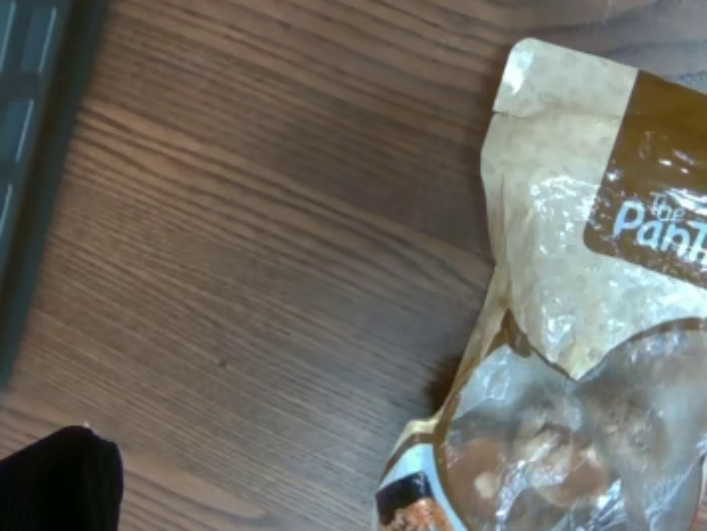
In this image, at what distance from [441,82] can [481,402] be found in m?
0.129

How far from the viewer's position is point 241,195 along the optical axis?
294 mm

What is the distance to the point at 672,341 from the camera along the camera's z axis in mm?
217

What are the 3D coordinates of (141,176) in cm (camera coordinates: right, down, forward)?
(-9.6, -4.1, 30.6)

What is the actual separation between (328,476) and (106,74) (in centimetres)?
21.2

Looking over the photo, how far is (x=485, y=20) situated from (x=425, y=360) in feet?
0.476

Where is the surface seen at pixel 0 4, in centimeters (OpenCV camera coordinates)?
(-11.5, -8.5, 21.9)

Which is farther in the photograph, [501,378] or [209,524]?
[209,524]

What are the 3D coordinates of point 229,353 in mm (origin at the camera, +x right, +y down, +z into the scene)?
(-58, 41, 314)

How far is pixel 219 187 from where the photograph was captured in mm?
296

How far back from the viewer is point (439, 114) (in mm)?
260

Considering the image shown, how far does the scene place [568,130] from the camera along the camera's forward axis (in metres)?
0.212

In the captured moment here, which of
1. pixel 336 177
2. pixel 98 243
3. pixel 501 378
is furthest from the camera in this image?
pixel 98 243

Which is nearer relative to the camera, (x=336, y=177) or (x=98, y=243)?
(x=336, y=177)

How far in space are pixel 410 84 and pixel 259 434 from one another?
0.587ft

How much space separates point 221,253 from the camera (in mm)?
303

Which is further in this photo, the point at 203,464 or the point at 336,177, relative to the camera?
the point at 203,464

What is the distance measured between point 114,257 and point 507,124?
7.86 inches

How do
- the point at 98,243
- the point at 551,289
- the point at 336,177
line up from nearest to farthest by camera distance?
the point at 551,289, the point at 336,177, the point at 98,243

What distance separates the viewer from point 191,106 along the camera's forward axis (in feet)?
0.955

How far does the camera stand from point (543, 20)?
240 millimetres

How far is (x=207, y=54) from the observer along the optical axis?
0.284m

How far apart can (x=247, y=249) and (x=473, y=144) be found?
4.43 inches
